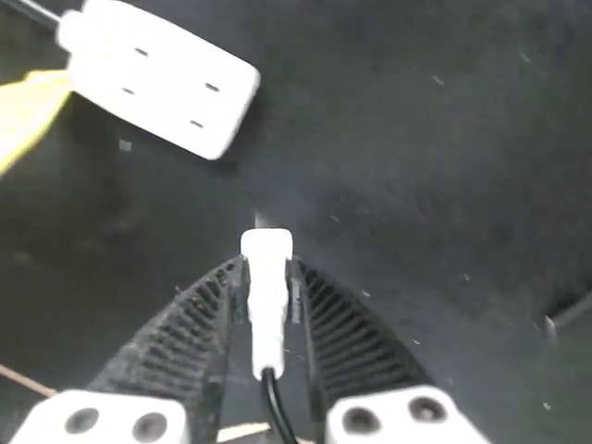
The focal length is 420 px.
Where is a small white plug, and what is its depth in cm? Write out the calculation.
Location: (265, 247)
Edges: (266, 228), (266, 367)
Span in the image = 367 - 228 = 139 px
True span ≈ 4.3 cm
Distance = focal length · true span / span in the image = 420 · 4.3 / 139 = 13.0 cm
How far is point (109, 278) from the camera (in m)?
0.170
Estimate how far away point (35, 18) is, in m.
0.132
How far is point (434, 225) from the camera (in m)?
0.153
